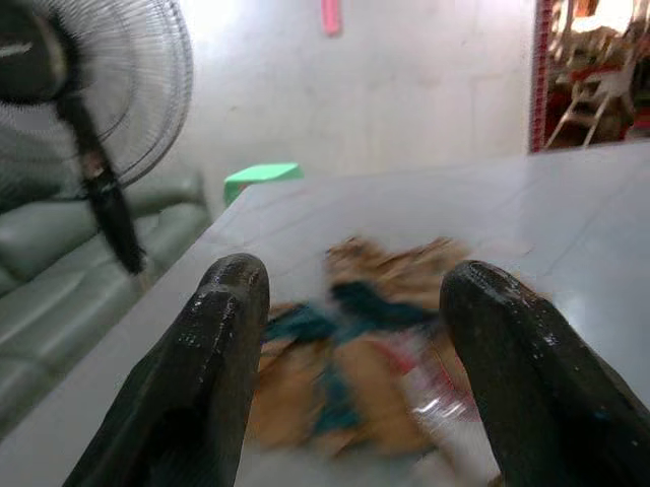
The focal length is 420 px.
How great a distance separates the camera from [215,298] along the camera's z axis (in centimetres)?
7.5

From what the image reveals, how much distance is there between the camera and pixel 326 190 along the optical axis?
2.497 feet

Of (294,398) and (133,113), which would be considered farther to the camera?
(133,113)

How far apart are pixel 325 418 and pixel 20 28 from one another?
0.620 metres

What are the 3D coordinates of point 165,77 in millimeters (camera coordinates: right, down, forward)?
(-250, -259, 629)

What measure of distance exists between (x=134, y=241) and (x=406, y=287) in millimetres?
639

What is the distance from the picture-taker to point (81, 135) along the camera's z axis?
2.226ft

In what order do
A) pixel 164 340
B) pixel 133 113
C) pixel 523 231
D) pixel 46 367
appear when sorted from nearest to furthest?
pixel 164 340
pixel 523 231
pixel 133 113
pixel 46 367

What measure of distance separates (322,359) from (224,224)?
411 millimetres

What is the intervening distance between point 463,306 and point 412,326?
198 millimetres

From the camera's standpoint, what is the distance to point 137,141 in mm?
675

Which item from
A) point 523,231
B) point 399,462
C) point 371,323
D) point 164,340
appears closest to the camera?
point 164,340

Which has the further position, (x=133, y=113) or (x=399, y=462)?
(x=133, y=113)

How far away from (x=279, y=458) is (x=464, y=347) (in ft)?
0.538

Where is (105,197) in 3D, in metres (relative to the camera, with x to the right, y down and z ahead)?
(-0.387, -0.085, 0.713)

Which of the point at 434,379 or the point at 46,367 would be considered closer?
the point at 434,379

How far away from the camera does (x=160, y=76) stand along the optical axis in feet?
2.059

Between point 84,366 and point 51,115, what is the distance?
46.7cm

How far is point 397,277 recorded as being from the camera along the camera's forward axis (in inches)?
13.03

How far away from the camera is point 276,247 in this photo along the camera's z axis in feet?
1.673

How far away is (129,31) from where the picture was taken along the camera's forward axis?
600mm

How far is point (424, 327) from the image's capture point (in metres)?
0.284

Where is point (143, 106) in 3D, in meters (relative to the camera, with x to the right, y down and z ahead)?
(-0.292, -0.222, 0.649)
